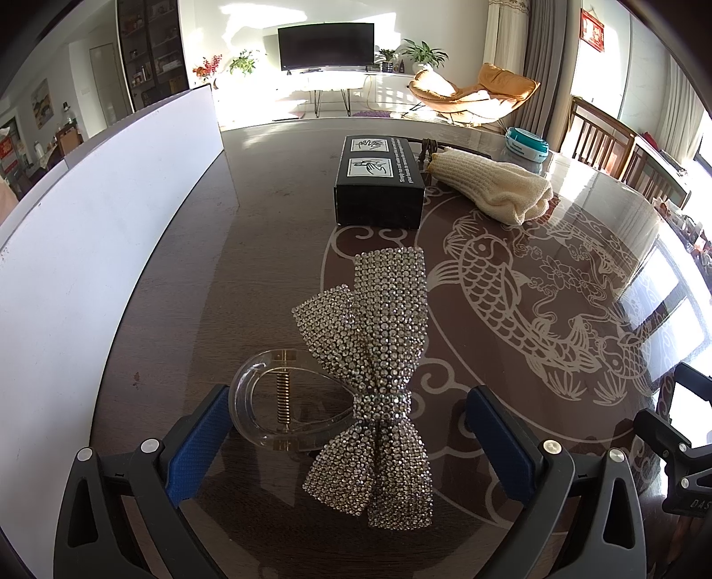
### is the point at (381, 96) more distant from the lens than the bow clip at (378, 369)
yes

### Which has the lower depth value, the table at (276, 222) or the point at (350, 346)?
the point at (350, 346)

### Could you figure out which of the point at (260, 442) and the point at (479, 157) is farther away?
the point at (479, 157)

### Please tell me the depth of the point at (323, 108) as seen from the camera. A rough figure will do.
79in

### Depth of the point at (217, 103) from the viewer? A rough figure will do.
74in

